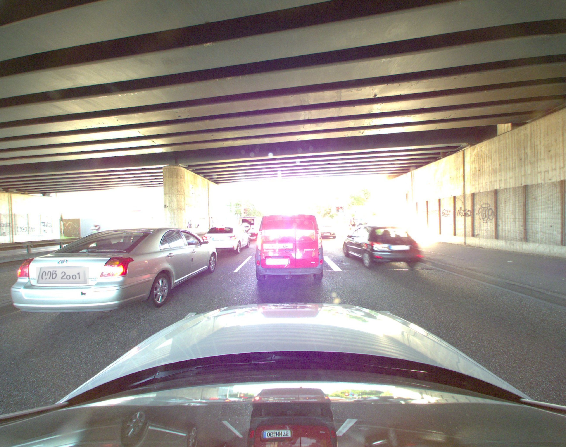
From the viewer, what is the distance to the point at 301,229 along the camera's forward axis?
5.23m

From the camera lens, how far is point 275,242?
5.17m

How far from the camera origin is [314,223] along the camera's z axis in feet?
17.3

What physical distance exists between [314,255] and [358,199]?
69.4m

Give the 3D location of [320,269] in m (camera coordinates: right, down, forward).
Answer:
(0.83, 1.13, 5.17)

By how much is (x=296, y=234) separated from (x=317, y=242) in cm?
56

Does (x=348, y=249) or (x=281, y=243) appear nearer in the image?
(x=281, y=243)

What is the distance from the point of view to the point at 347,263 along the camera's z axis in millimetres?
7698

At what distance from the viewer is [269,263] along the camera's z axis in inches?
205

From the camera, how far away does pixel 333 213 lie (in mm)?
78172

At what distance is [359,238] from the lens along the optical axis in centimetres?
786

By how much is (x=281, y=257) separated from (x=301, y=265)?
21.3 inches

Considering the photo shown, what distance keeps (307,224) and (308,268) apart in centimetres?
105

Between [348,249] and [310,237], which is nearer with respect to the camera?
[310,237]

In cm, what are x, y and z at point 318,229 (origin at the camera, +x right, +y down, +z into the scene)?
(78, 17, 528)

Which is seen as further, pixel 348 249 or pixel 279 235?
pixel 348 249

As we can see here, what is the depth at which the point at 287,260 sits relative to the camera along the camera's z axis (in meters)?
5.19

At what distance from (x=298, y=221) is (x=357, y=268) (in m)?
2.96

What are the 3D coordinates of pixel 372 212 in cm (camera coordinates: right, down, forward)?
(2710, -322, 6704)

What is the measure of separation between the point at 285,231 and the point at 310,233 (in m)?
0.62

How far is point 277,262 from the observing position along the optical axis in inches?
203
